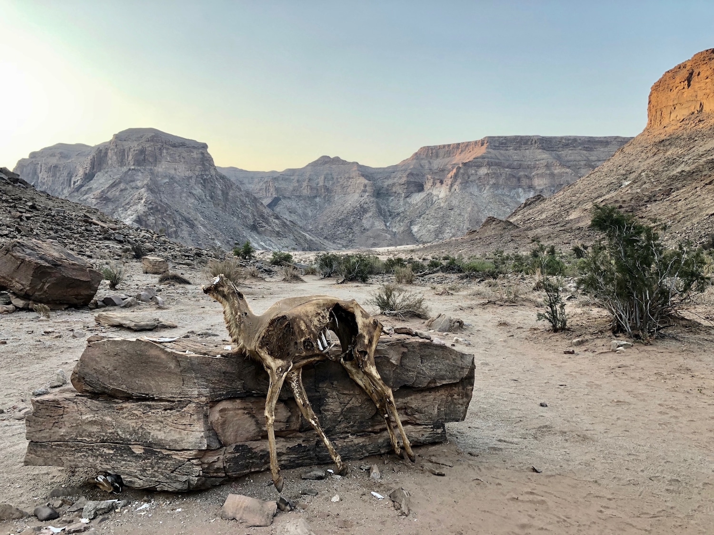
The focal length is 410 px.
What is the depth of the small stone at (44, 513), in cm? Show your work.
Edge pixels: (33, 515), (57, 511)
True size ~ 17.0 cm
Apparent size = sqrt((57 - 33)**2 + (515 - 511)**2) = 24 px
Distance = focal length * true size / apparent size = 410 * 17.0 / 24 = 290.4 cm
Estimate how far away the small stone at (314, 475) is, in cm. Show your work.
Edge pixels: (301, 475), (325, 475)
True size ~ 20.6 cm
Apparent size = 325 - 301 = 24 px
Distance = focal length * true size / apparent size = 410 * 20.6 / 24 = 351.9 cm
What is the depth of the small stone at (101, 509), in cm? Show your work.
Edge pixels: (83, 507), (116, 506)
True size ~ 24.0 cm
Apparent size = sqrt((116 - 83)**2 + (507 - 506)**2) = 33 px
Distance = focal length * true size / apparent size = 410 * 24.0 / 33 = 298.2 cm
